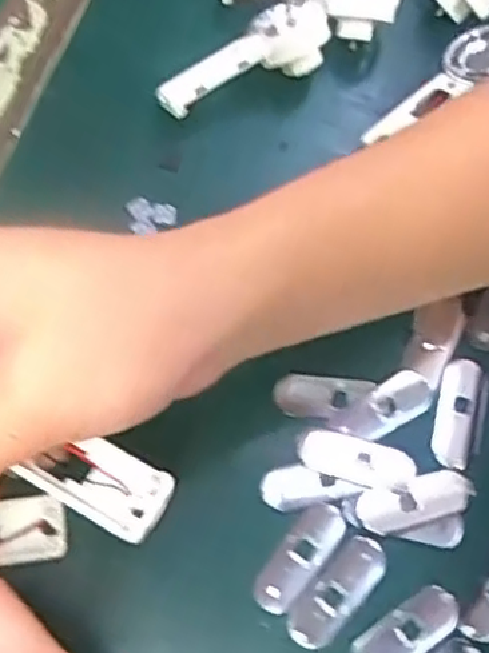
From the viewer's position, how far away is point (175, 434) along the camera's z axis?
355mm

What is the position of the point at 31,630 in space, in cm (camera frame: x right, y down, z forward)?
(-6.2, 8.8, 23.8)

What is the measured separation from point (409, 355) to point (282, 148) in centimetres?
12.5

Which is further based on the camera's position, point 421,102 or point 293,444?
point 421,102

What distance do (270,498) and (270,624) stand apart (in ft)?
0.16

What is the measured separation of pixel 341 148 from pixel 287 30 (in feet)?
0.21

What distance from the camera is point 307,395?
37.0cm

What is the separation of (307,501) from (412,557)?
0.05 m

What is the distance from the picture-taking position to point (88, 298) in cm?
25.6

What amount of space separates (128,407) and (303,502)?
12.5 centimetres

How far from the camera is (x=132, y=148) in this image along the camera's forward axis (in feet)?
1.36

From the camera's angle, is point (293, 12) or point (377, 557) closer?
point (377, 557)

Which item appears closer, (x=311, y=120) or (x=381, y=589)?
(x=381, y=589)

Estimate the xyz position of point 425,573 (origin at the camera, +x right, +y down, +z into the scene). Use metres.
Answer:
(0.075, 0.103, 0.347)

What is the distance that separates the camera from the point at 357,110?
43.3cm

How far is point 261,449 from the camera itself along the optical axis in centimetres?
35.8

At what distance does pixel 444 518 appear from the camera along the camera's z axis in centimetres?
35.5

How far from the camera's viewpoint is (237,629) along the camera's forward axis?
0.34 m

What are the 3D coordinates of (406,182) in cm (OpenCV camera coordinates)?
(6.1, -5.5, 31.1)

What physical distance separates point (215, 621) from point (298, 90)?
262 millimetres

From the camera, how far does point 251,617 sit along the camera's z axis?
0.34 metres
